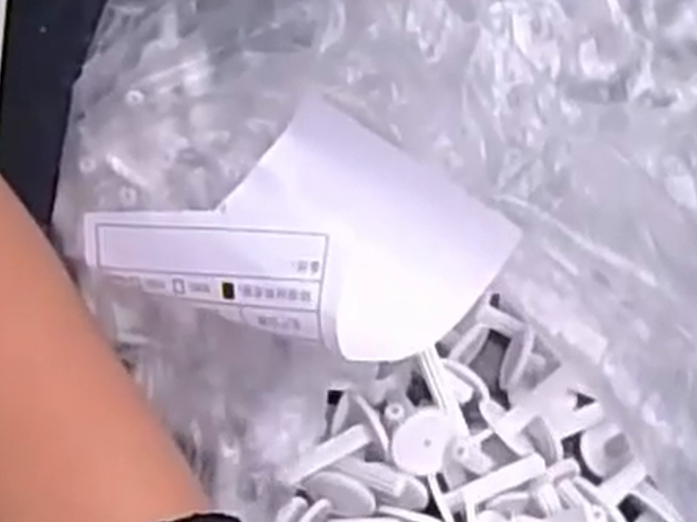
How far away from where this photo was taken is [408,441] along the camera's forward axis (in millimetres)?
305

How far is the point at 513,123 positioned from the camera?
29.6 cm

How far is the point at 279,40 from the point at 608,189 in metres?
0.12

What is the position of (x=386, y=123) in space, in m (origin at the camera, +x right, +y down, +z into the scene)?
(0.010, -0.037, 0.299)

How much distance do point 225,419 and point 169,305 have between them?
0.04 m

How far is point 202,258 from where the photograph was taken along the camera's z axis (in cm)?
26.4

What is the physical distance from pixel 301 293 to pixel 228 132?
0.294ft

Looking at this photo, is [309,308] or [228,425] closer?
[309,308]

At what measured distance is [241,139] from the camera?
32.4cm

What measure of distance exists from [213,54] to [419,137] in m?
0.09

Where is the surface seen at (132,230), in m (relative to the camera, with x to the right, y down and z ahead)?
(-0.054, -0.008, 0.274)

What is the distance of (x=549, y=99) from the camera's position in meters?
0.30

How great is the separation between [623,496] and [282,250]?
13.1 centimetres

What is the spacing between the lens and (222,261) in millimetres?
261

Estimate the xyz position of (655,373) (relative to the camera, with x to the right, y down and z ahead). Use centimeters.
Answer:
(7.7, 2.8, 28.4)

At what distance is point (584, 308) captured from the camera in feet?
0.93

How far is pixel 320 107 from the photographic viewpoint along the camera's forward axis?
12.03 inches

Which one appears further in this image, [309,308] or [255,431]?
[255,431]

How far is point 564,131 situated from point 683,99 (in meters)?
0.07

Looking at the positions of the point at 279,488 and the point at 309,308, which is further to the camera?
the point at 279,488

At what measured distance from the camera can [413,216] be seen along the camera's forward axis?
0.967 feet
